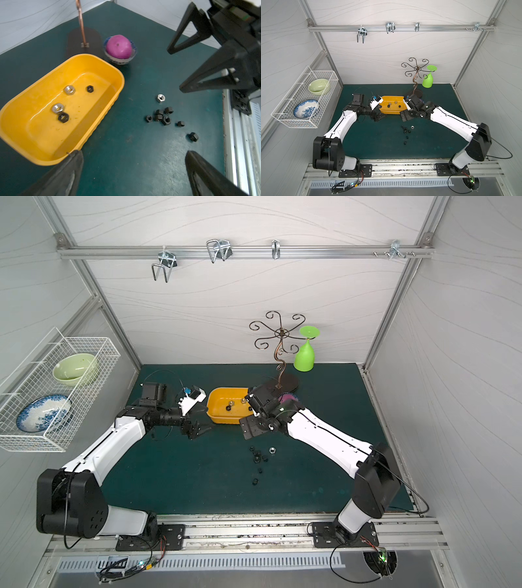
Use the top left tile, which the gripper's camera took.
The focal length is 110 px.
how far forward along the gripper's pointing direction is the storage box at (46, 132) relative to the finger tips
About 12.5 cm.
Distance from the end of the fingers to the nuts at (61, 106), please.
About 26.3 cm.
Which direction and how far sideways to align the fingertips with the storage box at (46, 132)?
19.9 cm to the left.
